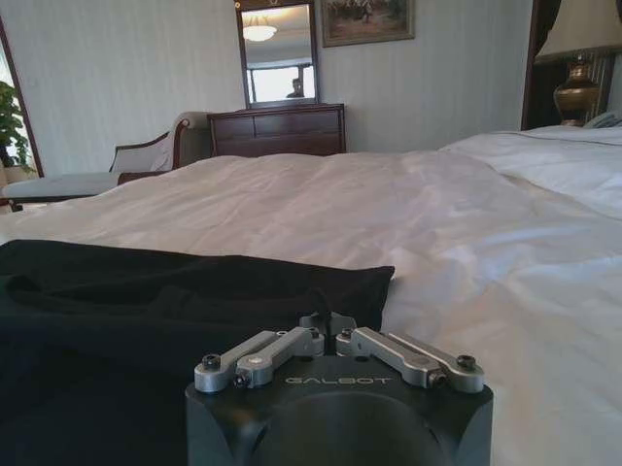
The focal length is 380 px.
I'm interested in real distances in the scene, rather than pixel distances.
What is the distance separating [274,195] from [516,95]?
3323 millimetres

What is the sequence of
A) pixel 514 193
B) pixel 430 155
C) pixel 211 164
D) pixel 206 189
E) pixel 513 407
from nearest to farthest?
pixel 513 407, pixel 514 193, pixel 206 189, pixel 430 155, pixel 211 164

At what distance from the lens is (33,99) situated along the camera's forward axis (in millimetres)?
3823

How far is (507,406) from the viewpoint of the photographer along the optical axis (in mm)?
244

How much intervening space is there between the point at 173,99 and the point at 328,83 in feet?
4.927

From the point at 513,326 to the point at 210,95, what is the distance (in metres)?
3.762

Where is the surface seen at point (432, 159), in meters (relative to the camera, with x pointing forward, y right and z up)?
(1.164, 0.387, 0.236)

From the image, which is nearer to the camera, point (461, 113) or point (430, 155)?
point (430, 155)

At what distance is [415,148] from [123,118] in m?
2.869

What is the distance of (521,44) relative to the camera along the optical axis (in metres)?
3.193

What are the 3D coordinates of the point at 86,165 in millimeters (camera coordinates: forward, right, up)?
(3978, -2317, 751)

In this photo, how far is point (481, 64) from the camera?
10.748ft

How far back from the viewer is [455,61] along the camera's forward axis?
3292 millimetres

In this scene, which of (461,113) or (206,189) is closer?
(206,189)

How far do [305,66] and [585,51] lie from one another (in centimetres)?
214.0

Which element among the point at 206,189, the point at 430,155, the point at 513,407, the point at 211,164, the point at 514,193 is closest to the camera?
the point at 513,407

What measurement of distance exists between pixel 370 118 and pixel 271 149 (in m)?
0.999

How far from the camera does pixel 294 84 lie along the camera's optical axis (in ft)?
11.471

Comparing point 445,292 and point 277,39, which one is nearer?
point 445,292

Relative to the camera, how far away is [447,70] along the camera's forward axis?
332.1 cm

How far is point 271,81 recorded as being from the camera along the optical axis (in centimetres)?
350.4

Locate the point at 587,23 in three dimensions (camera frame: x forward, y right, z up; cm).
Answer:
(193.0, 143.2, 108.9)

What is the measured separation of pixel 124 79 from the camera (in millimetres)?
3670
